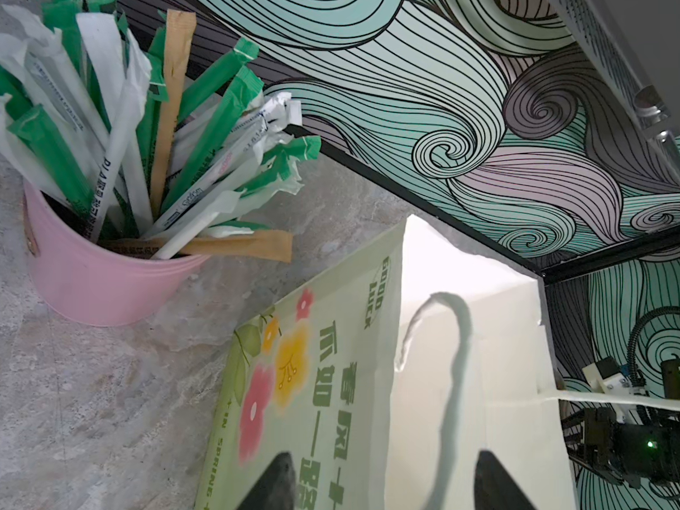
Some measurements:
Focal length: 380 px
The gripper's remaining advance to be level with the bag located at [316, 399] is 0.084m.
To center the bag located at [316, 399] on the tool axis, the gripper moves 0.037m to the left and 0.070m down.
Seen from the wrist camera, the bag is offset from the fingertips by 0.037m to the left.
